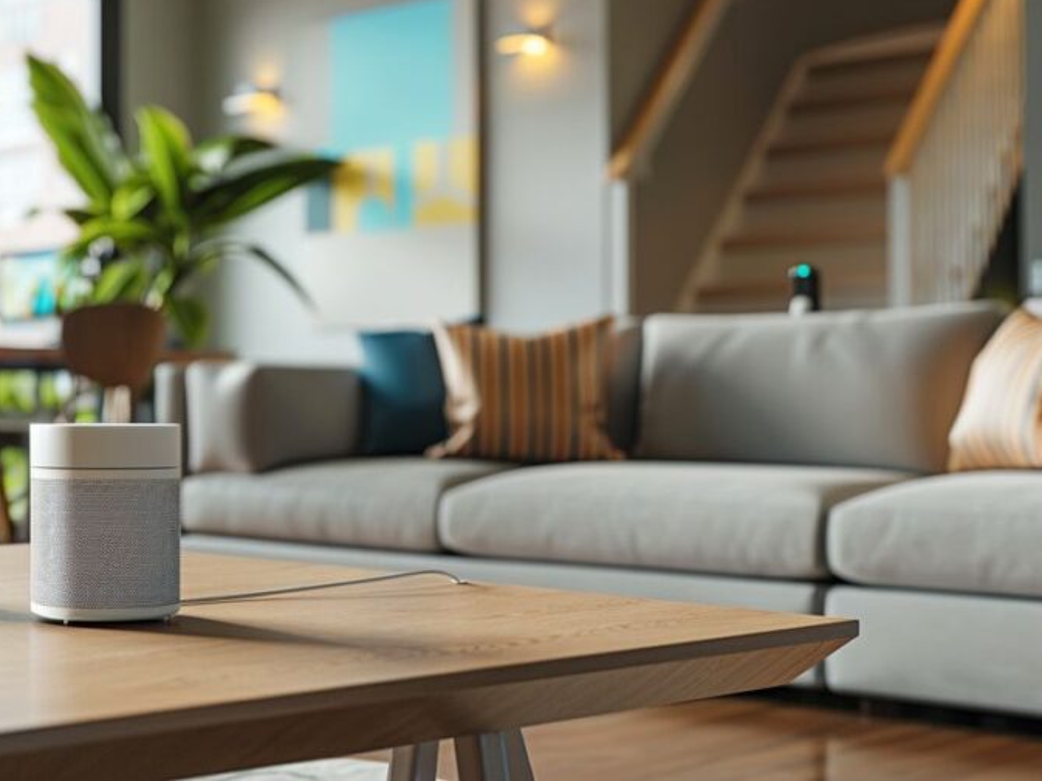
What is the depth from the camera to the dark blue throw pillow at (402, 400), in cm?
451.2
